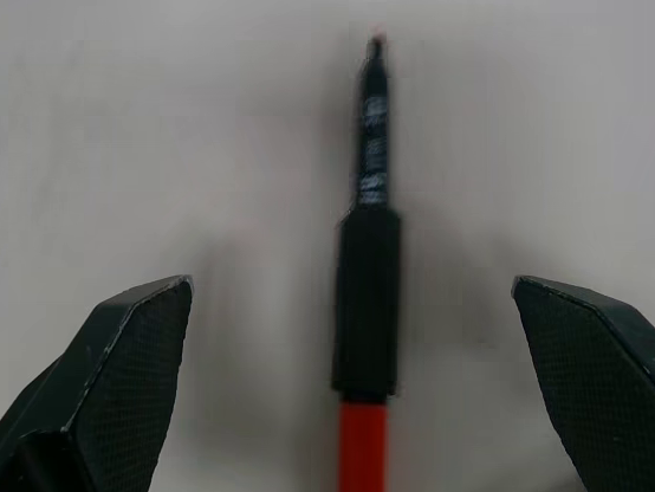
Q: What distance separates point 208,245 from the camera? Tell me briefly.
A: Close to 11.9 centimetres.
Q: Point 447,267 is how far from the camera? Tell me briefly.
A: Around 11.3 centimetres.
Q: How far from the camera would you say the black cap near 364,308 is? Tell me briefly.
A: About 10.5 centimetres from the camera.
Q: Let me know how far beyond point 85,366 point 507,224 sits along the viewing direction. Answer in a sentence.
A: I'd say 5.2 centimetres.
